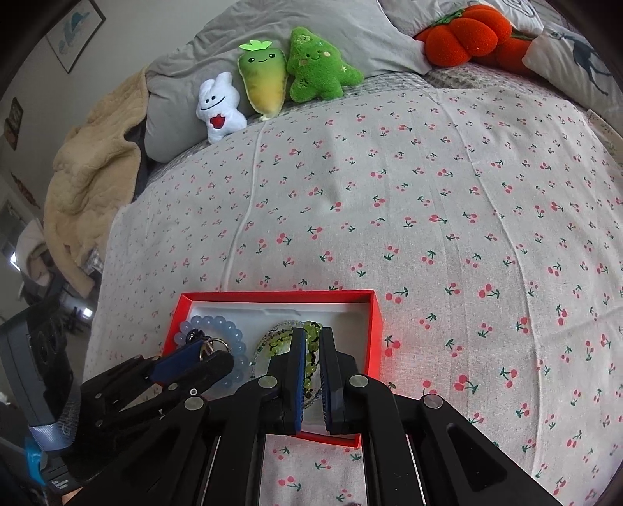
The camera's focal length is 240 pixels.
Operator: quick check: the surface at [159, 152] or the surface at [427, 323] closer to cam?
Robot: surface at [427, 323]
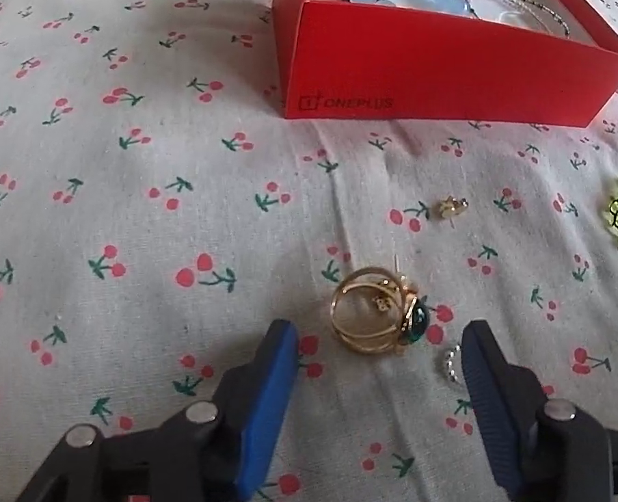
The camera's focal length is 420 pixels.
Operator: quick check: the surface at [107, 389] or the surface at [283, 95] closer to cam?
Robot: surface at [107, 389]
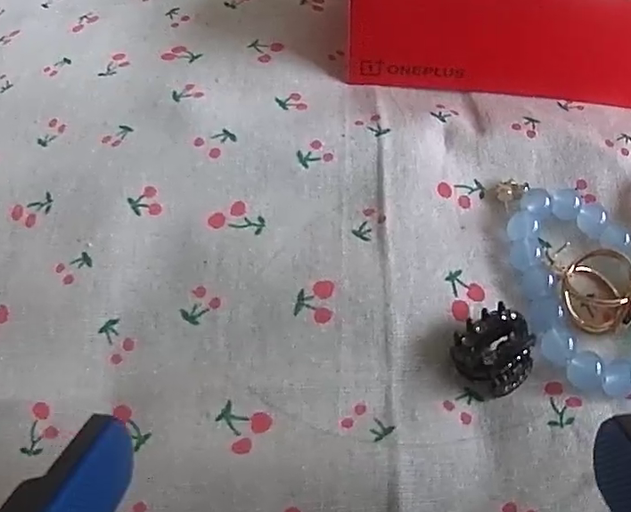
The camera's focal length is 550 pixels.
Operator: quick check: the surface at [310, 88] or the surface at [459, 426] closer to cam?
Robot: surface at [459, 426]
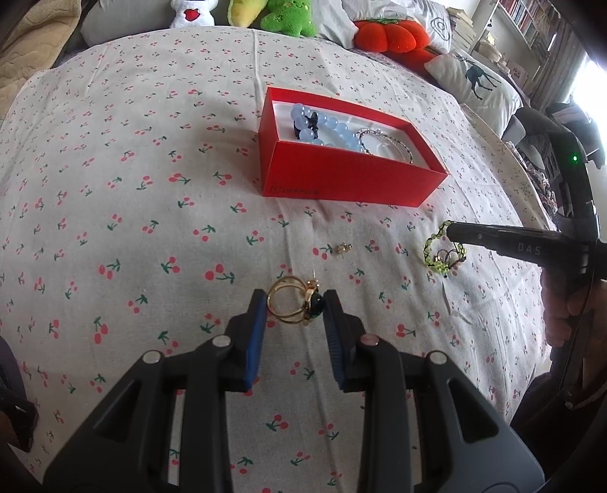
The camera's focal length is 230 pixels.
Operator: quick check: the surface at [297, 354] or the surface at [195, 102] closer to cam?
Robot: surface at [297, 354]
